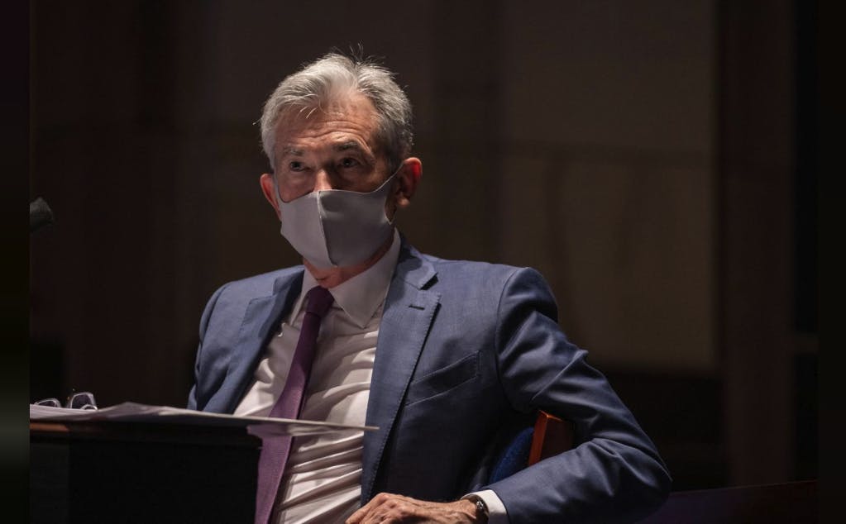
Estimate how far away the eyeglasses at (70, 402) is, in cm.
590.5
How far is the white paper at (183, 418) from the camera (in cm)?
556.9
